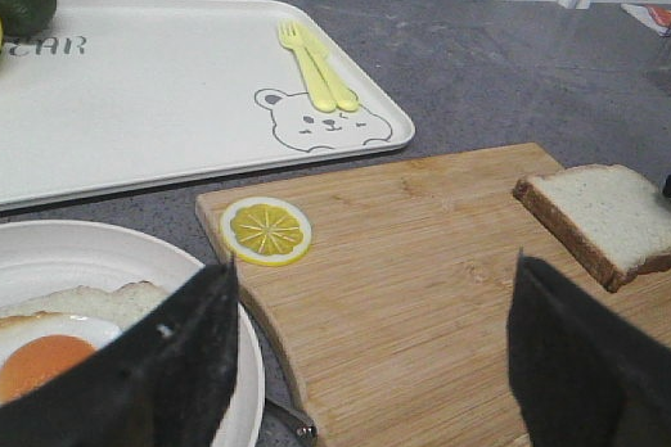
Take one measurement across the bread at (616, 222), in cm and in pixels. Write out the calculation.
Physical span ≈ 10.7 cm
Opposite edges: (563, 169), (663, 269)
Span in pixels = √((663 - 563)² + (269 - 169)²) = 141 px
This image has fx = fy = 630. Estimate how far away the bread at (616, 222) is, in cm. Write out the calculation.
Distance = focal length × physical span / span in pixels = 630 × 10.7 / 141 = 47.8 cm
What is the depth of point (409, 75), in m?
0.678
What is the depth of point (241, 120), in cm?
51.3
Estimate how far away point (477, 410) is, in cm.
33.6
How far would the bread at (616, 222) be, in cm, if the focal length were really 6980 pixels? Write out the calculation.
Distance = focal length × physical span / span in pixels = 6980 × 10.7 / 141 = 529.7 cm
